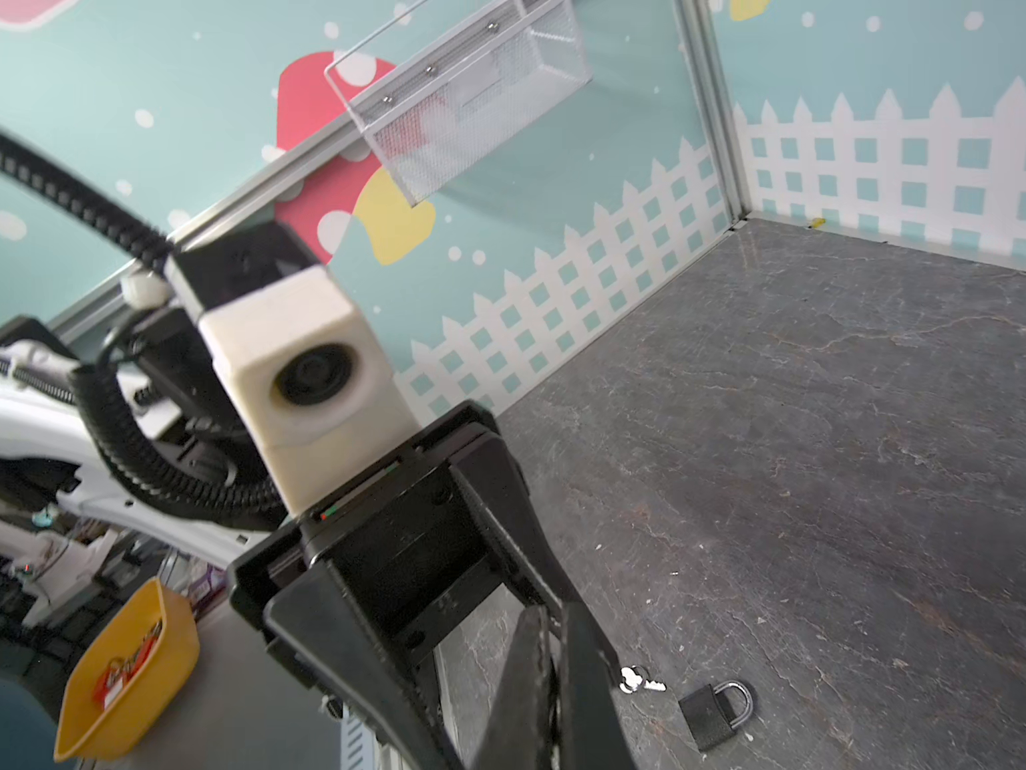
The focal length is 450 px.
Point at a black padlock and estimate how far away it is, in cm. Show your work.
Location: (715, 722)
Edges: (689, 727), (751, 694)
Size in the image = √((751 - 689)² + (727 - 694)²) = 70 px
Physical size ≈ 5.1 cm
Depth = focal length × physical size / size in the image = 450 × 5.1 / 70 = 32.8 cm
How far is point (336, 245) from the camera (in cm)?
61.6
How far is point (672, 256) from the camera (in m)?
0.831
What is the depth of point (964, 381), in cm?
41.1
